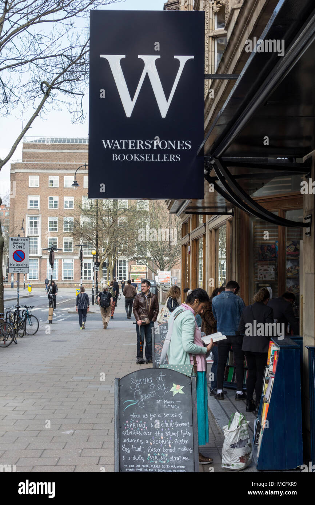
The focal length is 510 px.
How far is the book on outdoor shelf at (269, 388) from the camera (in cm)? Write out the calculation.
Edges: (272, 376), (266, 401)
True size ≈ 25.7 cm
Size in pixels = √((272 - 266)² + (401 - 376)²) = 26 px
Distance from the camera = focal length × true size / size in pixels = 510 × 25.7 / 26 = 504.1 cm
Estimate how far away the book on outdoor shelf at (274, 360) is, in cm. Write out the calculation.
Edges: (275, 343), (272, 372)
True size ≈ 30.6 cm
Size in pixels = √((275 - 272)² + (372 - 343)²) = 29 px
Distance from the camera = focal length × true size / size in pixels = 510 × 30.6 / 29 = 538.1 cm
